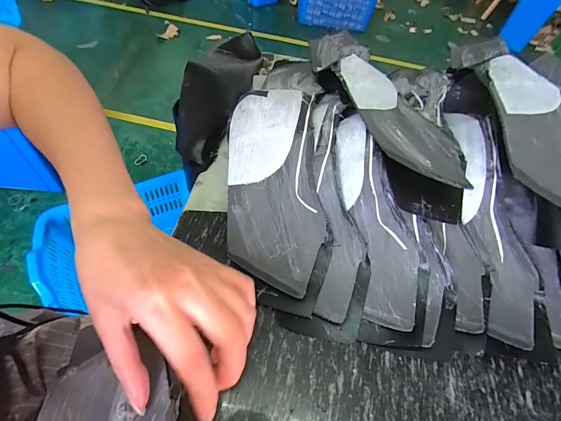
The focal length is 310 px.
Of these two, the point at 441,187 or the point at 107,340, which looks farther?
the point at 441,187

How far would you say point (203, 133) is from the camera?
0.366 m

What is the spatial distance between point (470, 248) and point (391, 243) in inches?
2.65

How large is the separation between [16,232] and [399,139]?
1.381 metres

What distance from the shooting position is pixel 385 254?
0.250 m

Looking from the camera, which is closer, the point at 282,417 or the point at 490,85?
the point at 282,417

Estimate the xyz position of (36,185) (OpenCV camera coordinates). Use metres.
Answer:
(-0.970, -0.101, 1.198)

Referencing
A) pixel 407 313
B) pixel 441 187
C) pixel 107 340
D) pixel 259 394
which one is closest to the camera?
pixel 107 340

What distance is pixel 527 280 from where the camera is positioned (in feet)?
0.798

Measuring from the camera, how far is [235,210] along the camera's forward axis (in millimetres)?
255

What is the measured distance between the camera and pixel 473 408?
207mm

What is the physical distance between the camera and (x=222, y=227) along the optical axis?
0.911 ft

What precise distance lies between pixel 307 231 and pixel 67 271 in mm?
1049

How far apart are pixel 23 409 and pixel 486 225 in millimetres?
452

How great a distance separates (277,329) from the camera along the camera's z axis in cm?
22.6

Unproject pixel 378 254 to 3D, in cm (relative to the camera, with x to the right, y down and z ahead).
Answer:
(7.9, 3.6, 25.2)

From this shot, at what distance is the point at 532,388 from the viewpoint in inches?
8.53

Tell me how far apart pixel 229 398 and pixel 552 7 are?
2.446 meters

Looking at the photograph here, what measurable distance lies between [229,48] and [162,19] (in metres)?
2.137

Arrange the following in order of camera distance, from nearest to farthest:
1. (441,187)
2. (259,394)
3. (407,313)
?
1. (259,394)
2. (407,313)
3. (441,187)

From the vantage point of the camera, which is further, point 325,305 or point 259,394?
point 325,305

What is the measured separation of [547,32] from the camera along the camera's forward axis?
6.488 feet

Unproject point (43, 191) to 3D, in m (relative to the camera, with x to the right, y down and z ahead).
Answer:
(-0.978, -0.078, 1.243)
